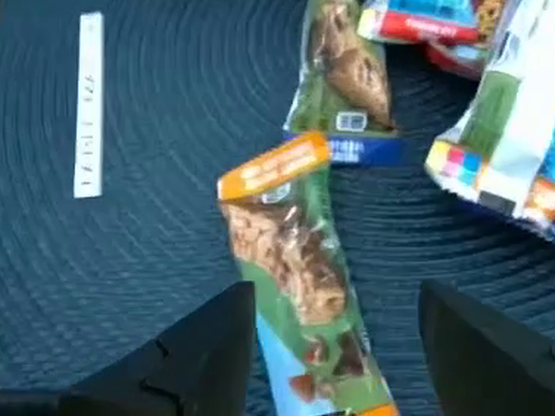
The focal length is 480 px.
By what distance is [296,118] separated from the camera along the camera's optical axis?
177 millimetres

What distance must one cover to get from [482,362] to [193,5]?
20.9 cm

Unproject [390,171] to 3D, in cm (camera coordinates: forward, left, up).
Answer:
(17.7, -4.2, 1.4)

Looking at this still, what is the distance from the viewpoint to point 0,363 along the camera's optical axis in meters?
0.154

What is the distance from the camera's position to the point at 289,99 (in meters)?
0.198

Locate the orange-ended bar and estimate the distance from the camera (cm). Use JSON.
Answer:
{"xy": [308, 321], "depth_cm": 12.8}

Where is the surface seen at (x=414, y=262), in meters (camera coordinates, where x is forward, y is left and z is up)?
(0.161, -0.047, -0.019)

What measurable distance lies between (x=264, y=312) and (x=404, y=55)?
12.9cm

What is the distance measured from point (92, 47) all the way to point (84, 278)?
0.110m

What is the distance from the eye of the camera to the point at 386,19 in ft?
0.594

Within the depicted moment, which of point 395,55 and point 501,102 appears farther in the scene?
point 395,55

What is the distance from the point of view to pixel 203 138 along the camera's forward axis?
0.192 metres

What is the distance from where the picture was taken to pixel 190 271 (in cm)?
16.5

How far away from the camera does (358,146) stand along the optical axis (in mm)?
173

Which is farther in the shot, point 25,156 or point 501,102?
point 25,156

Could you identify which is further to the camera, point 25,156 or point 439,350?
point 25,156

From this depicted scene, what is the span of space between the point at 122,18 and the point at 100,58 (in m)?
0.025

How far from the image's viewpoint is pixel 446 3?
6.98 inches
